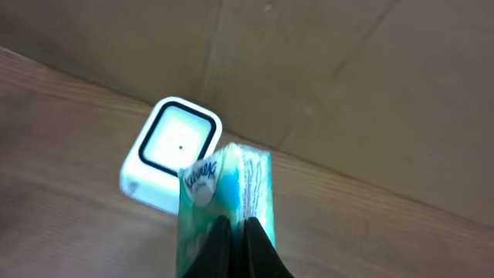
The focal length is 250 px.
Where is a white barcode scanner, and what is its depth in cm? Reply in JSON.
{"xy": [177, 139], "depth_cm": 29.8}
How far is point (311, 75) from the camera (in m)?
0.291
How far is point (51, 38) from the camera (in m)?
0.354
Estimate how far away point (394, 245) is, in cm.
39.1
